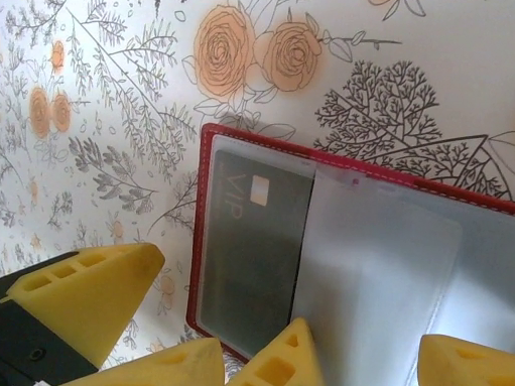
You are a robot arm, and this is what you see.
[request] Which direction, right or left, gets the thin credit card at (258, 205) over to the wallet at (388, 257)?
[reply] Right
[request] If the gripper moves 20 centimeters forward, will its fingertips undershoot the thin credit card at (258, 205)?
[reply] No
